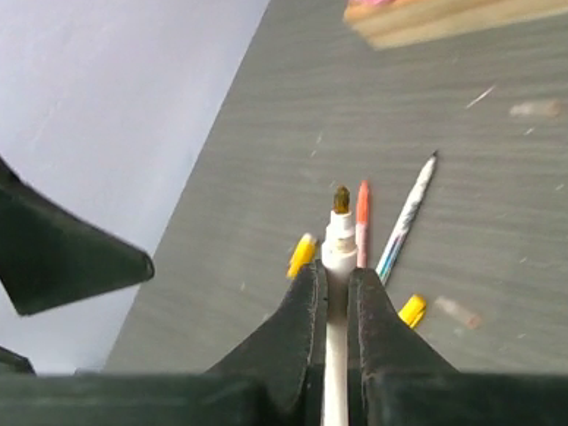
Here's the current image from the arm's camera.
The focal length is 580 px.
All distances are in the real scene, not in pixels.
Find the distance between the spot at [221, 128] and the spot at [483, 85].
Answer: Somewhere around 15.8 inches.
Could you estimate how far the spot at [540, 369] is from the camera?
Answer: Looks like 12.5 inches.
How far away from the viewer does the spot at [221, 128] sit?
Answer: Somewhere near 30.0 inches.
